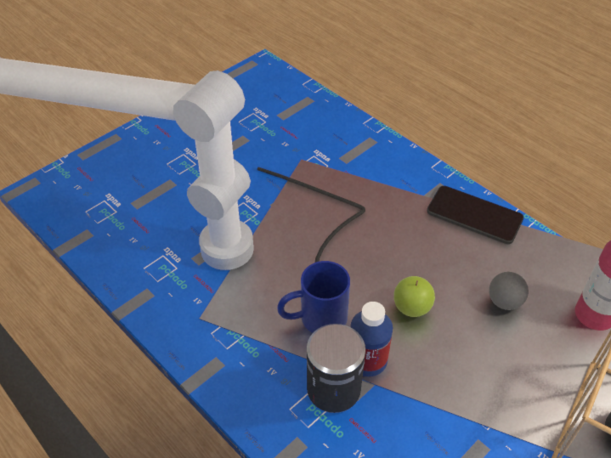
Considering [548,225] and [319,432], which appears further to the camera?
[548,225]

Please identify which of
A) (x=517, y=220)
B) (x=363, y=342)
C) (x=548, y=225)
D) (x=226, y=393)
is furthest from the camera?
(x=548, y=225)

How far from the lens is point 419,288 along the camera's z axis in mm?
1008

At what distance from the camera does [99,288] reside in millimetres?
1081

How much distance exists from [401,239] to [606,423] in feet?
1.332

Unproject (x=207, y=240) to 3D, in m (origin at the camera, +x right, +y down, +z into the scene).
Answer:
(-0.152, 0.019, 1.095)

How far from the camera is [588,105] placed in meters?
2.720

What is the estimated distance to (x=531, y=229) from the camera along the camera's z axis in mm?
1155

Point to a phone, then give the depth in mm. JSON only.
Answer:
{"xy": [476, 214], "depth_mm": 1166}

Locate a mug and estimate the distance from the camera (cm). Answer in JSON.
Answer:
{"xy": [321, 286], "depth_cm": 104.1}

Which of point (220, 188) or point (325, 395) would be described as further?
point (220, 188)

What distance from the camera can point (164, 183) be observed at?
1.232 meters

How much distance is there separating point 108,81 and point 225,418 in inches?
18.59

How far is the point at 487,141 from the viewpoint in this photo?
2584mm

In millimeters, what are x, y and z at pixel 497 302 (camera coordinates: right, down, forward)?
(282, 109, 1025)

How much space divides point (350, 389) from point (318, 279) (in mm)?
187

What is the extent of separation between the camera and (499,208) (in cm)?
117.4

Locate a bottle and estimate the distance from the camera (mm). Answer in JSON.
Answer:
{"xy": [374, 336], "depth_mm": 911}

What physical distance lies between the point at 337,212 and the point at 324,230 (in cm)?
4.8

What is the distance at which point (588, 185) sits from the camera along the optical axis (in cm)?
243.1

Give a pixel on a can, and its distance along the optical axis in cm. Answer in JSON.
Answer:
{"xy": [335, 367], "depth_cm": 86.1}
